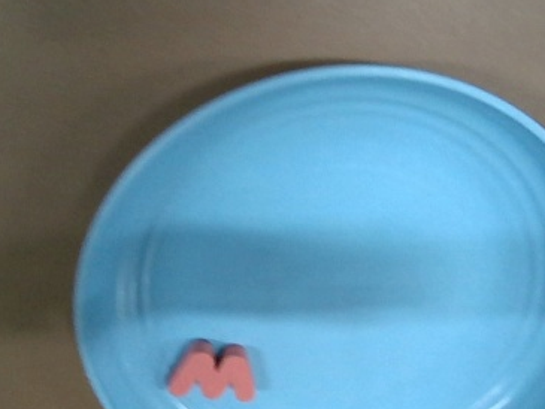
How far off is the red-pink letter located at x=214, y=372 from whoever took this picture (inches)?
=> Around 9.2 in.
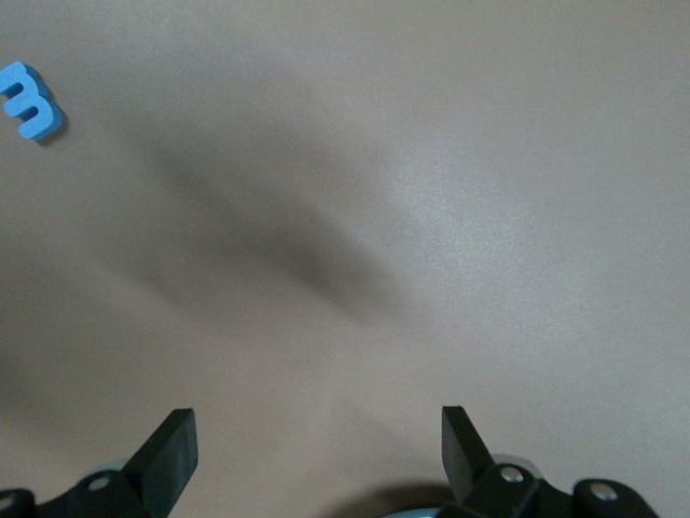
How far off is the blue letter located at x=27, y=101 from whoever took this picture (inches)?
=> Around 9.0 in.
